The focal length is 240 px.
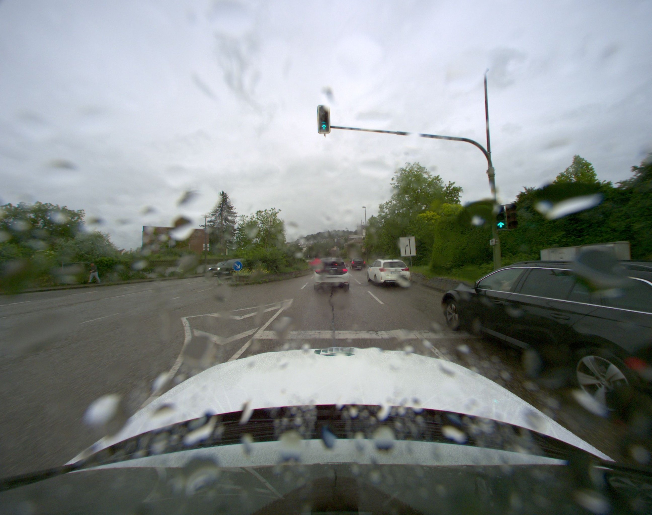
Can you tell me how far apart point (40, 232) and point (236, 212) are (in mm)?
34671

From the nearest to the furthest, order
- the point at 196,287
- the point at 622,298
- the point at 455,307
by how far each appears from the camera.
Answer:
the point at 622,298 < the point at 455,307 < the point at 196,287

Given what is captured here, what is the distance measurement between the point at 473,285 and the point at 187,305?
8.29 metres

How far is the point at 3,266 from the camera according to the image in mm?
17286

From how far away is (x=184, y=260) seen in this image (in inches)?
1078

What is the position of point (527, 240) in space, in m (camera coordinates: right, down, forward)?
(7.51, -0.60, 9.30)

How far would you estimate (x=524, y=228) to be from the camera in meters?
9.49

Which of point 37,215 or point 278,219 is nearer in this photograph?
point 37,215

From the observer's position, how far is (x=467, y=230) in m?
12.8

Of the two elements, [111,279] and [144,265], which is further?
[144,265]

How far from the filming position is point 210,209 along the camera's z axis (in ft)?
196

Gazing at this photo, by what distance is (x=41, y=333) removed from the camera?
5.23 metres

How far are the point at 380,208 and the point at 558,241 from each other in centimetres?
3256

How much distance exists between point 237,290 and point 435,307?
898cm

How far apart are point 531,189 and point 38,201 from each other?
7754cm

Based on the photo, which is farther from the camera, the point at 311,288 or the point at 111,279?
the point at 111,279

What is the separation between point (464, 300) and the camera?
4759 millimetres

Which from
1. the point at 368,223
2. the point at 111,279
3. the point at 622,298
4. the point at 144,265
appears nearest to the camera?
the point at 622,298

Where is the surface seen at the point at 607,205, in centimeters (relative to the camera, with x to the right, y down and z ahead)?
(818, -147, 720)

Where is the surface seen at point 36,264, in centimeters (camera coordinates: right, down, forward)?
(-2313, 66, 1917)

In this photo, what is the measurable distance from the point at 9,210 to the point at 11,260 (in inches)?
1692

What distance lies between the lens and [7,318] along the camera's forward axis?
275 inches

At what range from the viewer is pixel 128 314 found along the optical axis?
6959mm
